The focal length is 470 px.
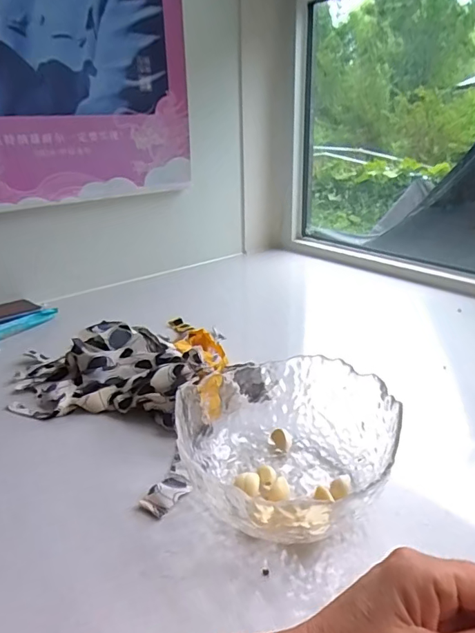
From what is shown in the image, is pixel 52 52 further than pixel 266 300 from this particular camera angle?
No

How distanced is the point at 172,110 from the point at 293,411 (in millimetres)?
684

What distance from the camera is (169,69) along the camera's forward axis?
34.66 inches

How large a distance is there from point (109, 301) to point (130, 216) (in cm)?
18.0

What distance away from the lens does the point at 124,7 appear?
81.3 centimetres

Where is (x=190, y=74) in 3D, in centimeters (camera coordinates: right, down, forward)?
(-9.2, -47.0, 92.2)

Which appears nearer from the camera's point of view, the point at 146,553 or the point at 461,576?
the point at 461,576

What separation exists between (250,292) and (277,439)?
0.669 meters

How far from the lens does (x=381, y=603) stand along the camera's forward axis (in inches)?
8.70

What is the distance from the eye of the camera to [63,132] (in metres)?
0.803

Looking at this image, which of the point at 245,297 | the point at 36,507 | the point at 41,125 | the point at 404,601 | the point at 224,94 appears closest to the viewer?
the point at 404,601

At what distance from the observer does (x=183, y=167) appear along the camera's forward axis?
0.973 meters

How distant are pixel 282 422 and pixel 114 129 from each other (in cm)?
64.4

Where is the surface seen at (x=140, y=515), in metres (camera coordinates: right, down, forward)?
(-0.084, 0.172, 0.411)

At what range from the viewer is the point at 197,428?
18.32 inches

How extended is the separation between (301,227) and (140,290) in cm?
43.9

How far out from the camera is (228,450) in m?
0.470

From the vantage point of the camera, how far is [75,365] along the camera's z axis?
0.601 metres

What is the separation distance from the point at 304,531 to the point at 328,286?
806 millimetres

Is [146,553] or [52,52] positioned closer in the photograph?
[146,553]

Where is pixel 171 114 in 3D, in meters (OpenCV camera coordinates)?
(-0.129, -0.395, 0.929)

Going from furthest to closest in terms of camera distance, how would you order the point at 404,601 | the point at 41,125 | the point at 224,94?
the point at 224,94, the point at 41,125, the point at 404,601

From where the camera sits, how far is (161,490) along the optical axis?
42.4 cm
